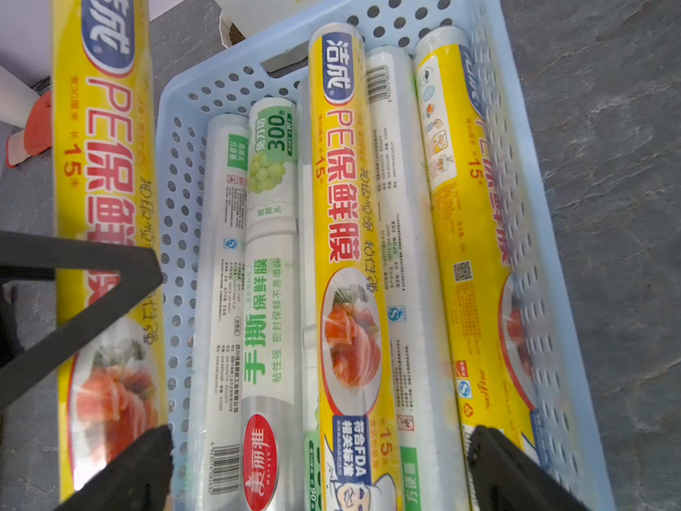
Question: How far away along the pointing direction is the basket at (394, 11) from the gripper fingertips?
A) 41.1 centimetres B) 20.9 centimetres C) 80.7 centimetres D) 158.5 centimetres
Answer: B

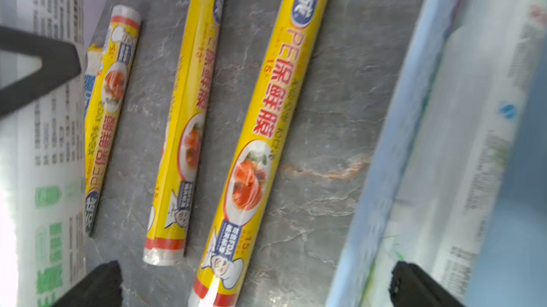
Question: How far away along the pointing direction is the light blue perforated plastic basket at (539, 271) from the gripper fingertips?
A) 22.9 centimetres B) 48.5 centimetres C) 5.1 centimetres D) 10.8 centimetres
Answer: C

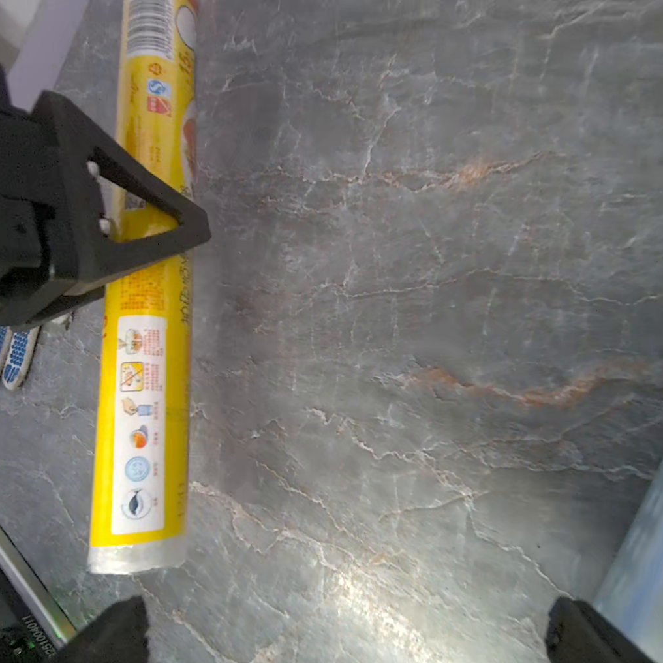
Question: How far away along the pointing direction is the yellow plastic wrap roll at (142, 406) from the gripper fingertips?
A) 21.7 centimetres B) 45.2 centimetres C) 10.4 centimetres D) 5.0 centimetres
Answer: C

